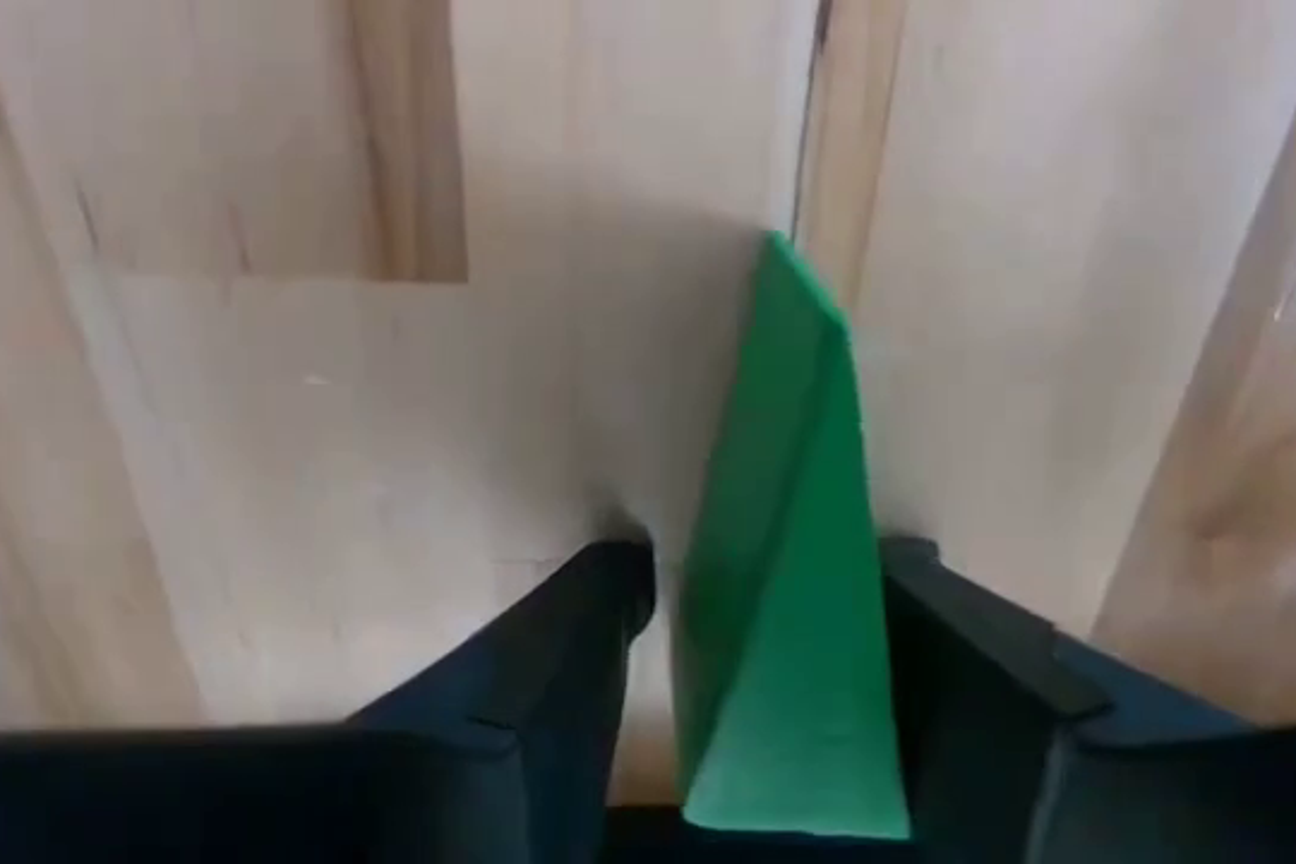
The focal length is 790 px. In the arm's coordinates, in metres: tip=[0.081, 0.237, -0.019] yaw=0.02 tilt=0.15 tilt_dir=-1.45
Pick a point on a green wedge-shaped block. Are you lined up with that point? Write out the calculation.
Green wedge-shaped block: at (786, 553)
Spot straight below the gripper: (751, 566)
Gap right in the picture ≈ 0.000 m
Gap up in the picture ≈ 0.020 m
Picture right, in the arm's axes = (cos(yaw), sin(yaw)) = (cos(0.02), sin(0.02)) = (1.000, 0.020)
Picture up, in the arm's axes = (-sin(yaw), cos(yaw)) = (-0.020, 1.000)
Move = gap right × picture right + gap up × picture up = 0.000 × (1.000, 0.020) + 0.020 × (-0.020, 1.000) = (0.000, 0.020) m
New position = tip + move = (0.081, 0.237) + (0.000, 0.020) = (0.081, 0.257) m
Distance to move = √(0.000² + 0.020²) = 0.02000 m
Lined up (within 0.02 m)? 0.02000 ≥ 0.02, so no
